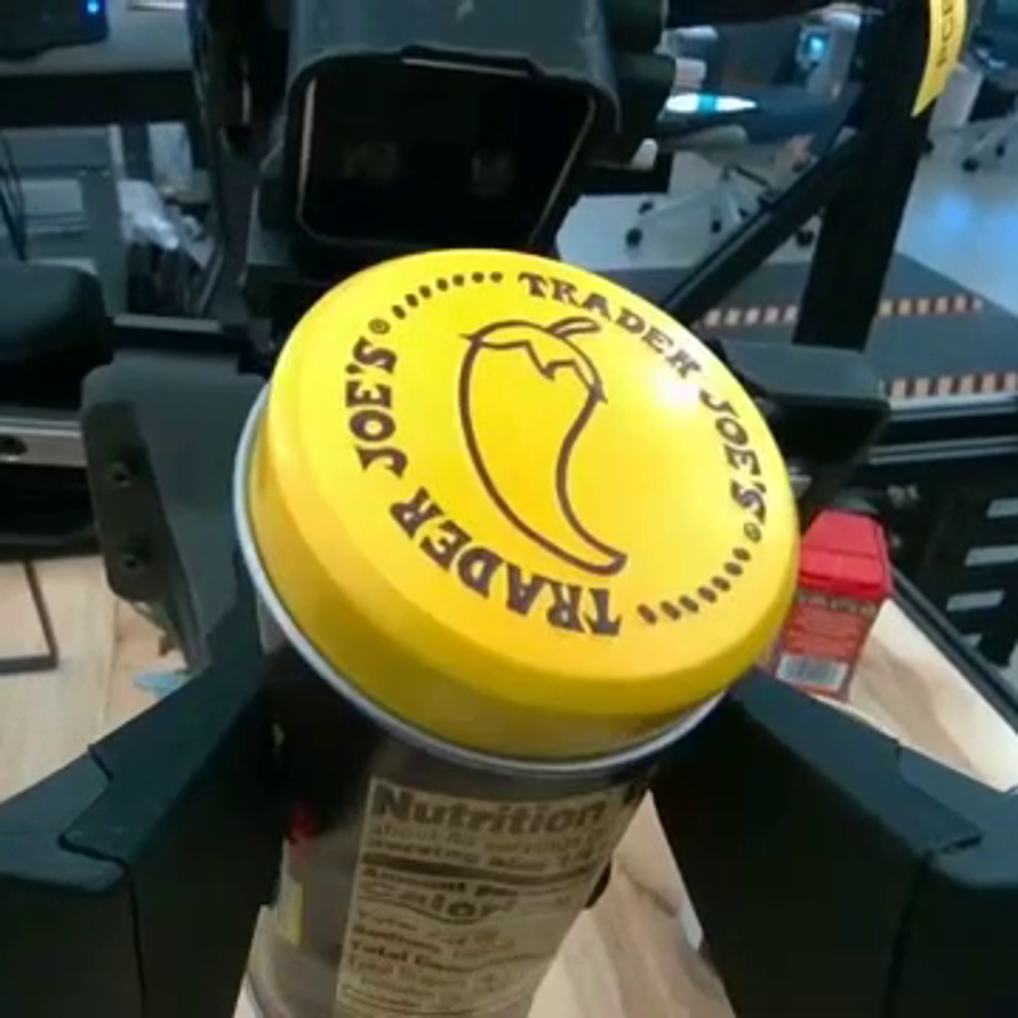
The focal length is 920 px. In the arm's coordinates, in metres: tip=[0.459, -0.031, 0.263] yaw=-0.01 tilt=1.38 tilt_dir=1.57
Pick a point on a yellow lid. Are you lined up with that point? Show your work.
Yellow lid: pixel (530, 487)
Spot straight below the gripper: (474, 678)
Offset right in the picture: about 0.002 m
Offset up in the picture: about -0.022 m (measured in the arm's xy plane; from this camera angle, the point appears above the landing spot)
Picture right, in the arm's axes = (cos(yaw), sin(yaw)) = (cos(-0.01), sin(-0.01)) = (1.000, -0.010)
Picture up, in the arm's axes = (-sin(yaw), cos(yaw)) = (0.010, 1.000)
Move = offset right * picture right + offset up * picture up = 0.002 * (1.000, -0.010) + (-0.022) * (0.010, 1.000) = (0.002, -0.022) m
Target = tip + move = (0.459, -0.031) + (0.002, -0.022) = (0.461, -0.053) m
Length of the move = sqrt(0.002^2 + (-0.022)^2) = 0.022 m
Lined up (within 0.02 m)? 0.022 >= 0.02, so no
